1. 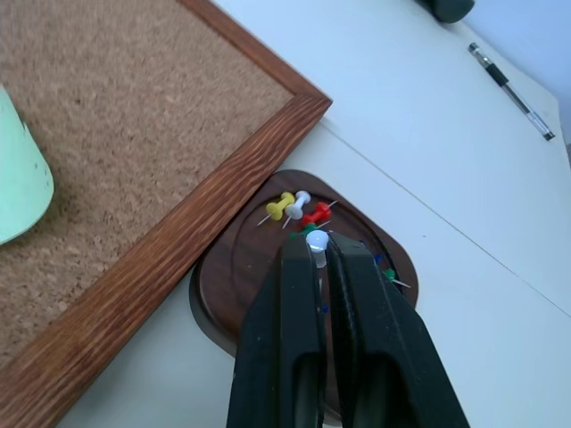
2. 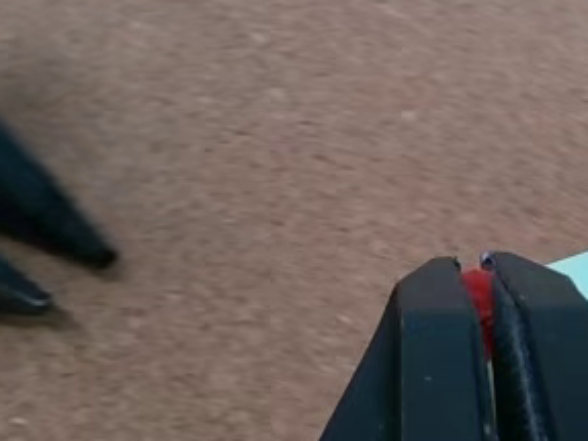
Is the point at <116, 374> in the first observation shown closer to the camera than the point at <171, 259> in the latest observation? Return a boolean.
true
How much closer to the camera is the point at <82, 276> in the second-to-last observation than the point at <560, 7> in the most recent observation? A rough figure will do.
13 cm
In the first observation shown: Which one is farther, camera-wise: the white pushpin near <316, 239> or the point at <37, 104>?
the point at <37, 104>
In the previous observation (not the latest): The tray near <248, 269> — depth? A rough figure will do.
13 cm
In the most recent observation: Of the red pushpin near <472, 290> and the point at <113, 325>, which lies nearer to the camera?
the red pushpin near <472, 290>
